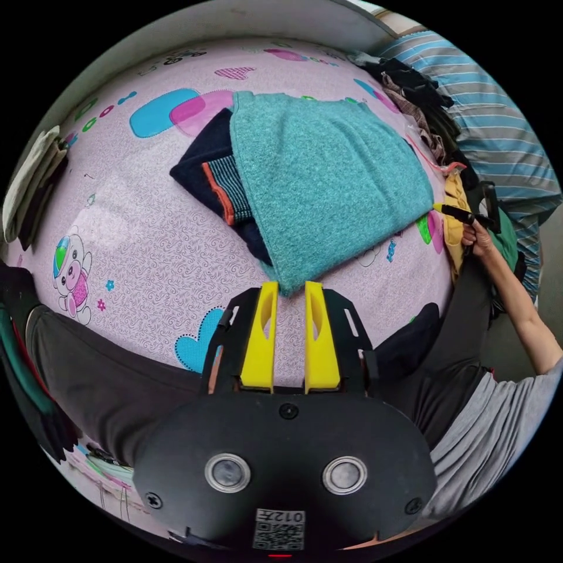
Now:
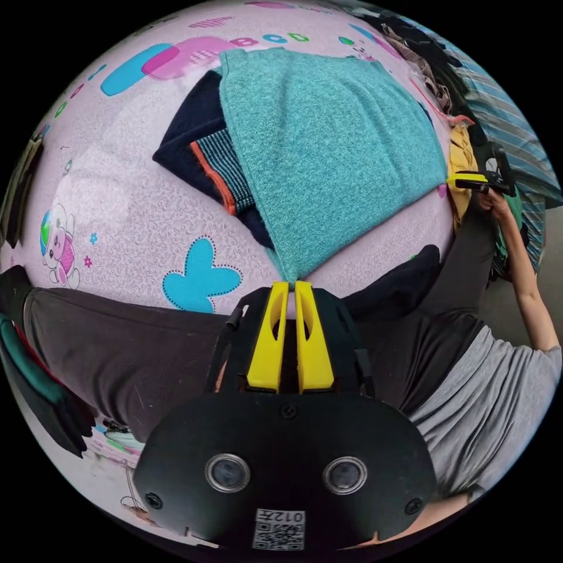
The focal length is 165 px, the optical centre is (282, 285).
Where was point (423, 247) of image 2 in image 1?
[422, 307]
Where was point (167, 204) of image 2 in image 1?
[187, 272]
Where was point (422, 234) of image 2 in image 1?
[421, 294]
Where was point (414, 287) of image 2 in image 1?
[415, 347]
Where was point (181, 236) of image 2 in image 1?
[198, 304]
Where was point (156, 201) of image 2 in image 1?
[177, 267]
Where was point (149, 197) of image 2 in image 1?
[169, 261]
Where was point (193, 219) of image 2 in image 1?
[210, 291]
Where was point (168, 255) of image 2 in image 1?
[183, 320]
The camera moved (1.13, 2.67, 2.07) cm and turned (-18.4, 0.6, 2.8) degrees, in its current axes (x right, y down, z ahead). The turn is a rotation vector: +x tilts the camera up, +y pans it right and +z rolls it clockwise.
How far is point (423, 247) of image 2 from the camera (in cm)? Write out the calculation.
Same point in image 1: (422, 307)
Lens distortion: too large to triangulate
Depth by eye ≈ 33.3 cm
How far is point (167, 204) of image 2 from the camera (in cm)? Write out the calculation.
Same point in image 1: (187, 272)
Lens distortion: too large to triangulate
Depth by eye ≈ 15.5 cm
